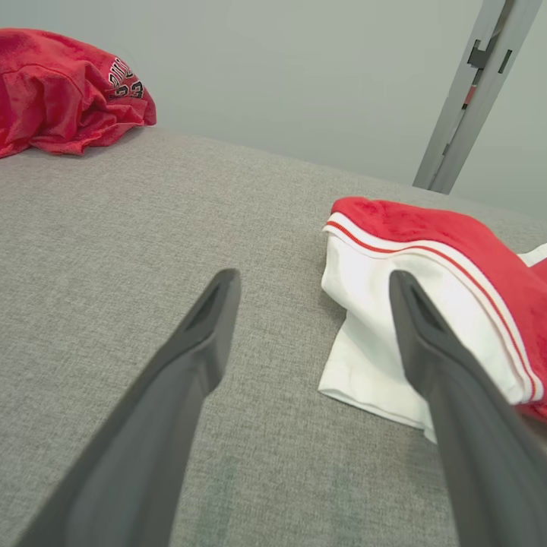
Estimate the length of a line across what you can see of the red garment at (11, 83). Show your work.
Real span ≈ 9.7 cm
Edges: (4, 29), (20, 150)
Span in pixels = √((20 − 4)² + (150 − 29)²) = 122 px
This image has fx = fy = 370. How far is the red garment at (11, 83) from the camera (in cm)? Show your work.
Depth = focal length × real span / span in pixels = 370 × 9.7 / 122 = 29.4 cm
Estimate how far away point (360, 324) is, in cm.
21.3
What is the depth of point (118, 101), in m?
0.39
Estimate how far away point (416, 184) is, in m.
0.71
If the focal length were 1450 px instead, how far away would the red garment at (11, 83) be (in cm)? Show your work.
Depth = focal length × real span / span in pixels = 1450 × 9.7 / 122 = 115.3 cm
